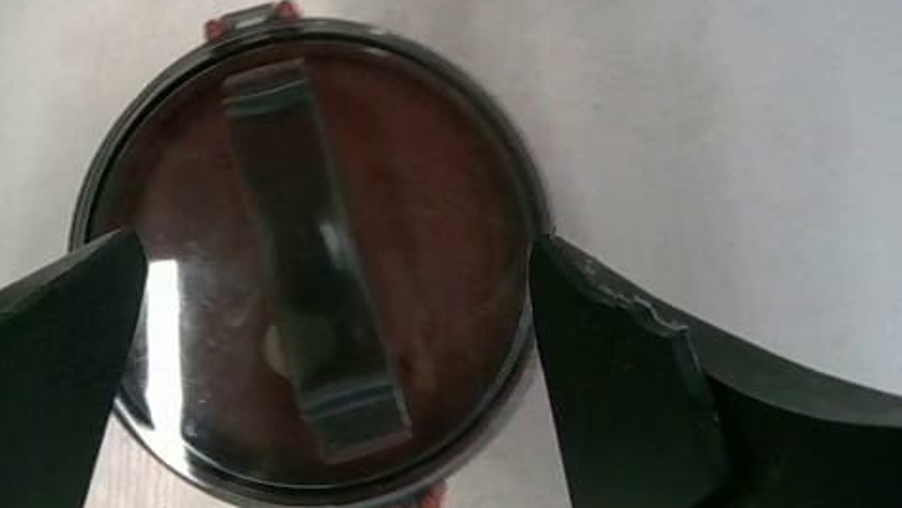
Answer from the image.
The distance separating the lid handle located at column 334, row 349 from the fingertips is 42 mm.
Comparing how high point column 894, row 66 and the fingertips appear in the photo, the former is higher.
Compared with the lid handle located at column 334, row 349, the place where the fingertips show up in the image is higher.
